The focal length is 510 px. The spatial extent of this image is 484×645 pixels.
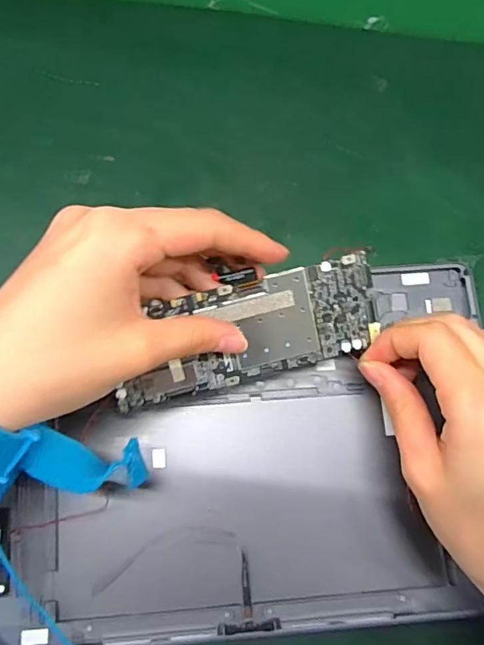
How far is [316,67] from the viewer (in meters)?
0.331

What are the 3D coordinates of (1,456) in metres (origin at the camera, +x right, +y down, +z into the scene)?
(-0.087, 0.048, 0.184)

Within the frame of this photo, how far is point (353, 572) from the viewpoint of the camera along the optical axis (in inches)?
9.41

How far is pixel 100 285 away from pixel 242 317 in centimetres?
7.3

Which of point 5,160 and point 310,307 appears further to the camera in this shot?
point 5,160

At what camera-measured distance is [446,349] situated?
20.2 centimetres

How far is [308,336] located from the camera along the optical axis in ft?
0.767

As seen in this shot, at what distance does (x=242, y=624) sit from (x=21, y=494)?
11.8cm

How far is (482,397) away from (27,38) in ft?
1.071

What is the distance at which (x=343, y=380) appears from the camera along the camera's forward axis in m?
0.258

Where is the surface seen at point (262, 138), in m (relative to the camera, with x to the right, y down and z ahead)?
(0.012, -0.111, 0.314)

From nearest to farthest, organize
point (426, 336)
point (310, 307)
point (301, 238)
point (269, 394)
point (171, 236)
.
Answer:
point (171, 236), point (426, 336), point (310, 307), point (269, 394), point (301, 238)

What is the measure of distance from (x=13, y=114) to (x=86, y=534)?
25.2 centimetres

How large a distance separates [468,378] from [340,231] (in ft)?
0.448

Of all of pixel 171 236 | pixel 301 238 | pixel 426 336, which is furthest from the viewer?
pixel 301 238

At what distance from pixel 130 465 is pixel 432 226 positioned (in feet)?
0.711

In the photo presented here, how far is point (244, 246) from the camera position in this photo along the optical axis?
20.4 centimetres

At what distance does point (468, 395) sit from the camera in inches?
7.41

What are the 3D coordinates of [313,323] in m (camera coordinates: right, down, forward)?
(0.033, 0.001, 0.233)

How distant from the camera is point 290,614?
0.228m

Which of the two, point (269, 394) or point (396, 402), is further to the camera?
point (269, 394)

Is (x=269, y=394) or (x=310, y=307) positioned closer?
(x=310, y=307)

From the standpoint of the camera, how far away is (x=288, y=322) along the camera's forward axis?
0.760 ft
